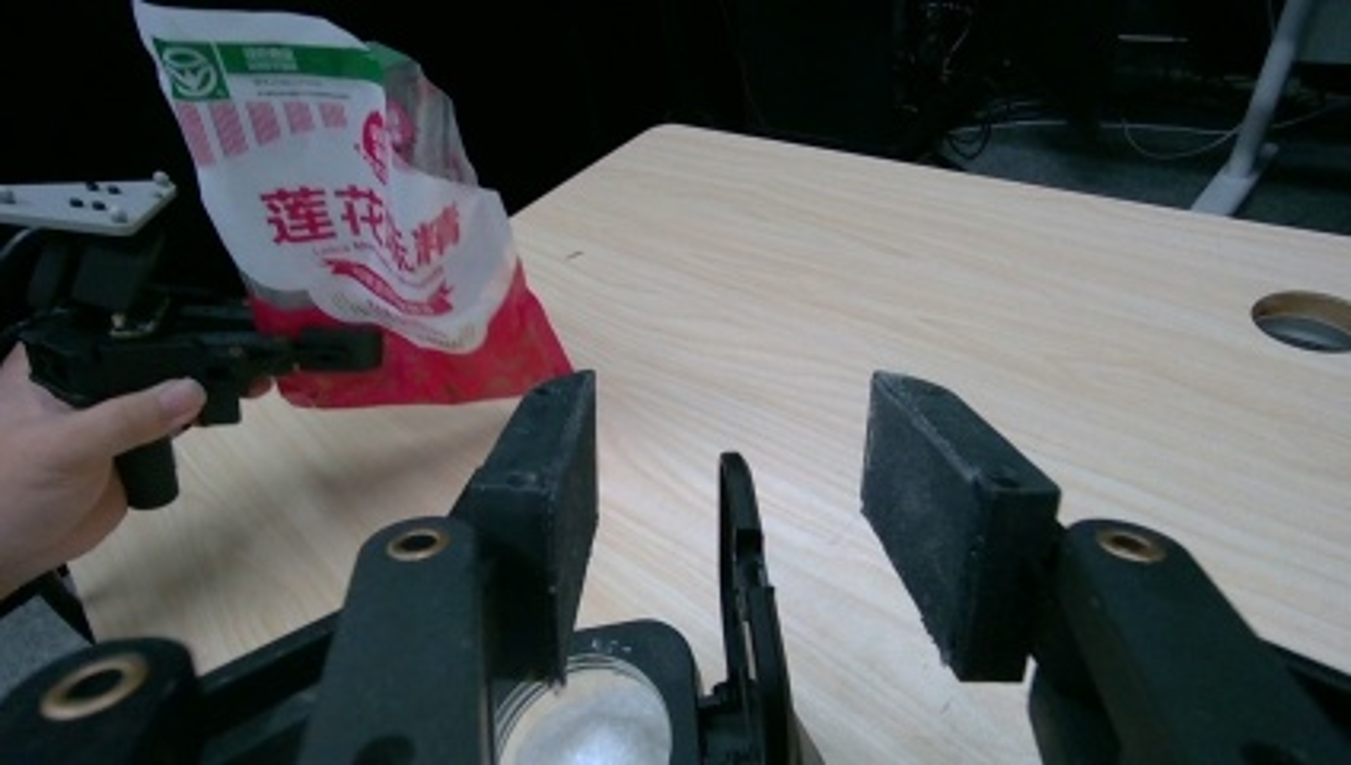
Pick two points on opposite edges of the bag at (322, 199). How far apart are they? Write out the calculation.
Actual span ≈ 10.6 cm
Edges: (225, 240), (460, 142)
Span in pixels = √((460 - 225)² + (240 - 142)²) = 255 px
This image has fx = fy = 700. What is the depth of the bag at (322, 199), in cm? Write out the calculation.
Distance from the camera = focal length × actual span / span in pixels = 700 × 10.6 / 255 = 29.1 cm
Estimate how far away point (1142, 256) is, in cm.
41.4
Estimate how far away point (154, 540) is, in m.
0.414
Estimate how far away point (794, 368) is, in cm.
40.5
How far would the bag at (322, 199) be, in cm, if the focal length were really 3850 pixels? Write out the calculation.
Distance from the camera = focal length × actual span / span in pixels = 3850 × 10.6 / 255 = 160.0 cm
